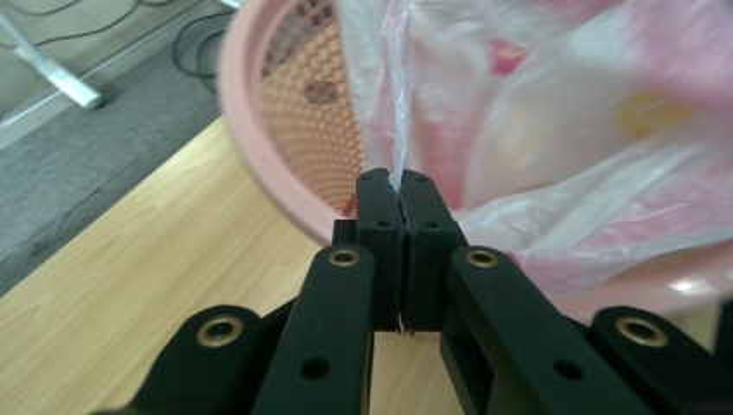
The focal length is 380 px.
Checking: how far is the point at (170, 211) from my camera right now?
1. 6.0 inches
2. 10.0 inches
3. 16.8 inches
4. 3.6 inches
3.
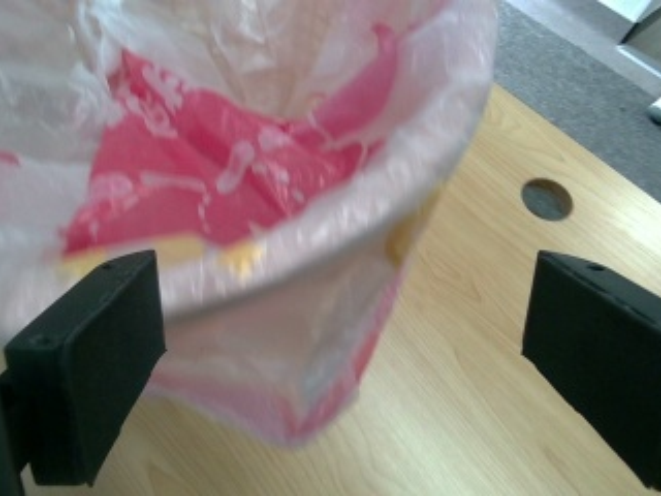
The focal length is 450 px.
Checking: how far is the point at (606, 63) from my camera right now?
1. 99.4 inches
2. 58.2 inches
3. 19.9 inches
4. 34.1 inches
2.
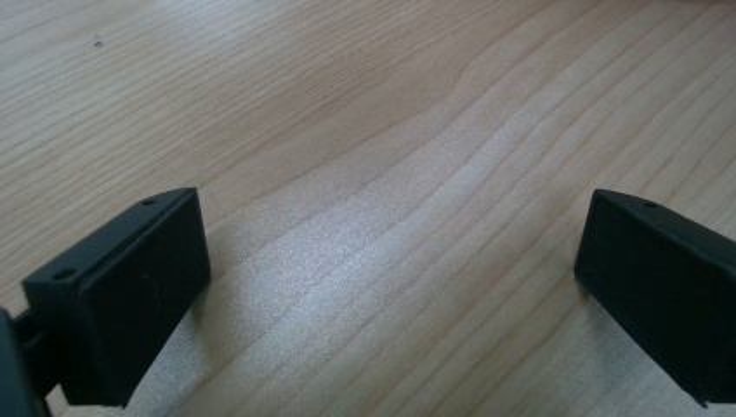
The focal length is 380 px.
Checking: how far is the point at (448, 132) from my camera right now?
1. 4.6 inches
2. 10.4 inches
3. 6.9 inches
1.
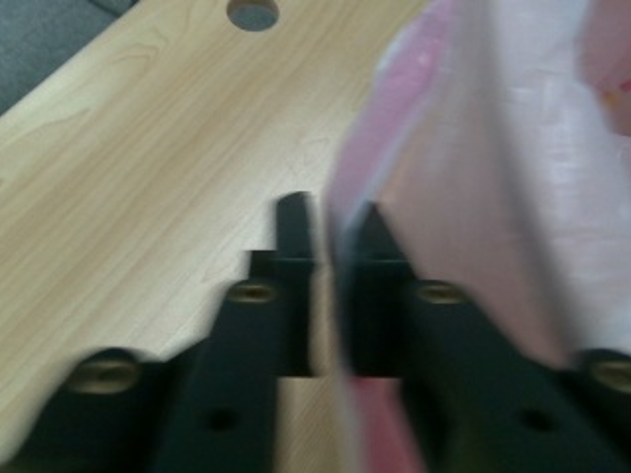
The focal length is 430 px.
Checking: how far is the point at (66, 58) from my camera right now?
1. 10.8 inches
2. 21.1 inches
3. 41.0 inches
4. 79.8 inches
3.
